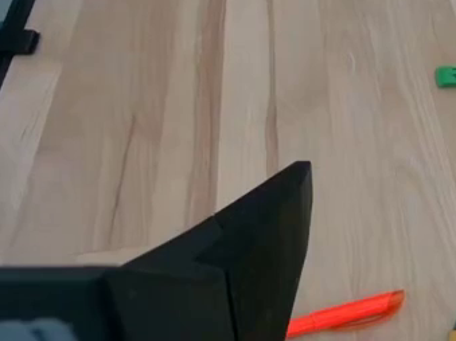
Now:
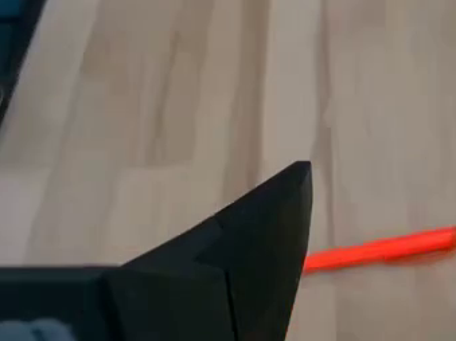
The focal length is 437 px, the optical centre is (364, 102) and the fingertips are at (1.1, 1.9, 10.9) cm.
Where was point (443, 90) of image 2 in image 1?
[379, 164]
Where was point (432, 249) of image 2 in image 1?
[372, 313]
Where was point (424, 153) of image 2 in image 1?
[364, 224]
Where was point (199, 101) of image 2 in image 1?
[155, 185]
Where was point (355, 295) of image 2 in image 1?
out of view
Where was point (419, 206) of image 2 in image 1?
[360, 274]
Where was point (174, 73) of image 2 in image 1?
[130, 158]
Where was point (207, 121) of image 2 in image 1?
[163, 204]
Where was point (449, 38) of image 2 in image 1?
[385, 116]
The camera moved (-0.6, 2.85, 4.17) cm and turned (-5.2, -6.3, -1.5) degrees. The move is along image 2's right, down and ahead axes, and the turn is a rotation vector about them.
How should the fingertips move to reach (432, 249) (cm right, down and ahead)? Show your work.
Same point in image 1: (372, 313)
Lens distortion: small, but there's too little parallax to triangulate reliably
Depth ≈ 25.4 cm
Right of the camera = (x − centre x) × depth / focal length = (432 − 364) × 25.4 / 437 = 4.0 cm
Down from the camera = (y − centre y) × depth / focal length = (249 − 102) × 25.4 / 437 = 8.5 cm
Offset = (right, down, depth) − fingertips = (4.0, 8.5, 25.4) − (1.1, 1.9, 10.9) = (2.9, 6.6, 14.5) cm
Between the fingers? no
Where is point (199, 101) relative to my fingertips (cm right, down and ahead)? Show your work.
Same point in image 1: (155, 185)
Lens distortion: small
Without the rotation = (155, 185) rotated by (5.2, 6.3, 1.5) degrees = (212, 137)
Shift in y = 137 − 101 = 36 px
Pixels from centre = 137 − 102 = 35 px
Depth = (focal length × move down − pixels from centre × move ahead) / shift = (437 × 2.85 − 35 × 4.17) / 36 = (1245.45 − 145.95) / 36 = 1099.5 / 36 = 30.5 cm
Right of the camera = (x − centre x) × depth / focal length = (199 − 364) × 30.5 / 437 = -11.5 cm
Down from the camera = (y − centre y) × depth / focal length = (101 − 102) × 30.5 / 437 = -0.1 cm
Offset = (right, down, depth) − fingertips = (-11.5, -0.1, 30.5) − (1.1, 1.9, 10.9) = (-12.6, -2.0, 19.6) cm
Between the fingers? no
